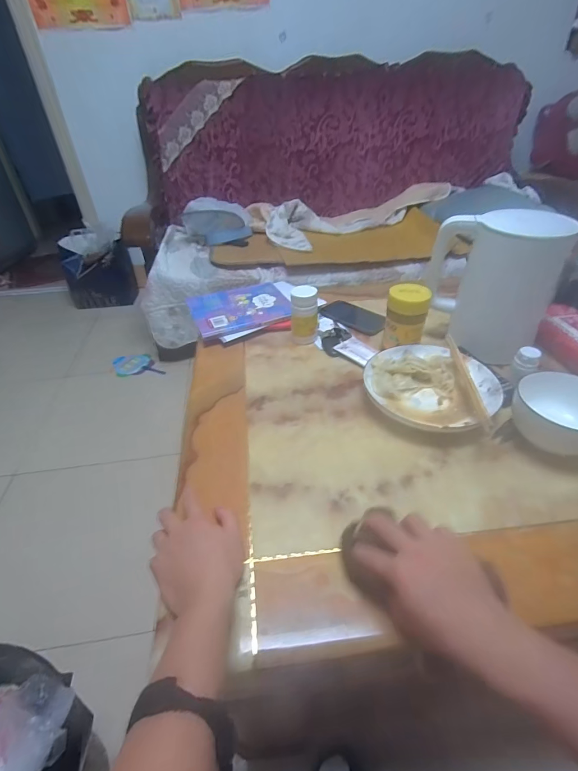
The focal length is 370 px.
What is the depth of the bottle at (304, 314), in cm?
73.1
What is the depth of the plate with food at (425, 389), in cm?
60.7
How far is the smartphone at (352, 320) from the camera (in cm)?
82.1
